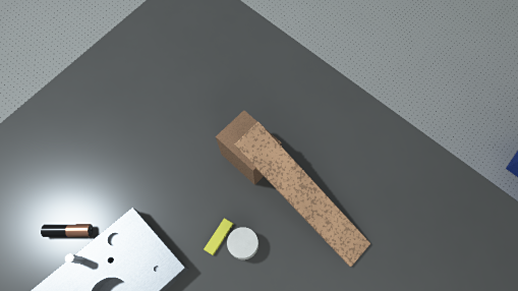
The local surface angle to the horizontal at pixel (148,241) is 0°.
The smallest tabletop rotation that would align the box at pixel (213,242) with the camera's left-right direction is 58°.
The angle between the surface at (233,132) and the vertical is 90°.
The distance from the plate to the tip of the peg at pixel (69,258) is 3 cm.
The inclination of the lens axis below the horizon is 68°.
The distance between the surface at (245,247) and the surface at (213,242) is 5 cm.
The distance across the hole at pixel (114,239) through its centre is 2 cm.
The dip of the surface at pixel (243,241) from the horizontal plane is 0°.
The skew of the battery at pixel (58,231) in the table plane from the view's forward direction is 86°.
